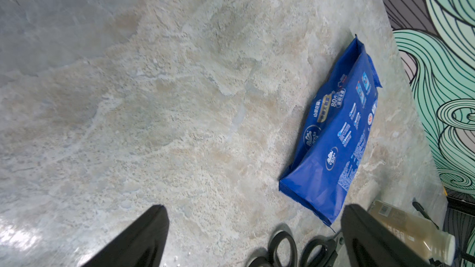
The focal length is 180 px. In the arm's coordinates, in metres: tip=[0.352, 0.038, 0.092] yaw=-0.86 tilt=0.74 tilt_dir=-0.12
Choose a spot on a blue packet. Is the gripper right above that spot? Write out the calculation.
Blue packet: at (316, 180)
Spot straight below the gripper: (202, 170)
Error right in the image ~ 0.131 m
Error up in the image ~ -0.029 m
Image right, in the arm's axes = (cos(yaw), sin(yaw)) = (cos(-0.86), sin(-0.86)) = (0.652, -0.758)
Image up, in the arm's axes = (-sin(yaw), cos(yaw)) = (0.758, 0.652)
Move = error right * image right + error up * image up = 0.131 * (0.652, -0.758) + (-0.029) * (0.758, 0.652) = (0.063, -0.118) m
Goal = tip + move = (0.352, 0.038) + (0.063, -0.118) = (0.415, -0.080) m
Distance to move = sqrt(0.063**2 + (-0.118)**2) = 0.134 m
Lined up (within 0.02 m)? 0.134 >= 0.02, so no
